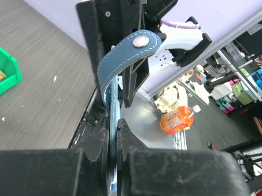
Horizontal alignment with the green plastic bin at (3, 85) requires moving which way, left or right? I'm going with left.
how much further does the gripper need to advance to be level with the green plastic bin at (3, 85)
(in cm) 24.5 cm.
